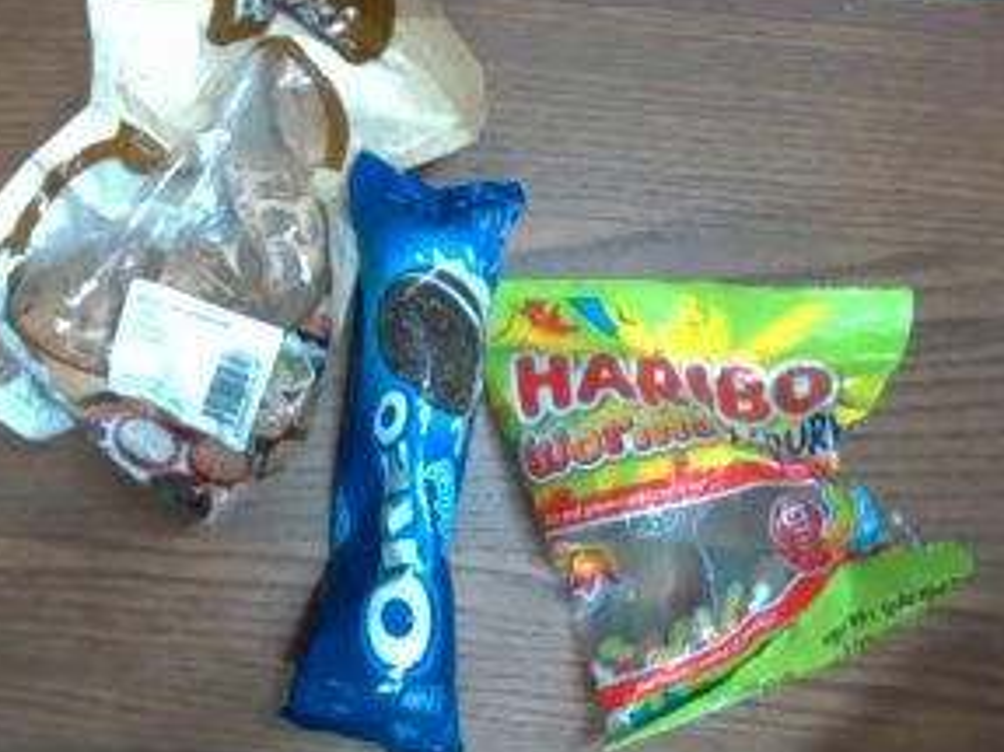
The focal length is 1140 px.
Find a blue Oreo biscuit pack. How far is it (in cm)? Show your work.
Position in the image: (376, 687)
Edge pixels: (372, 740), (438, 191)
Span in pixels = √((438 − 372)² + (740 − 191)²) = 553 px
Physical span ≈ 18.1 cm
Depth = focal length × physical span ÷ span in pixels = 1140 × 18.1 ÷ 553 = 37.3 cm
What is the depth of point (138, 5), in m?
0.389
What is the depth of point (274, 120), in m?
0.374
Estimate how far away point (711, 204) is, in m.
0.413
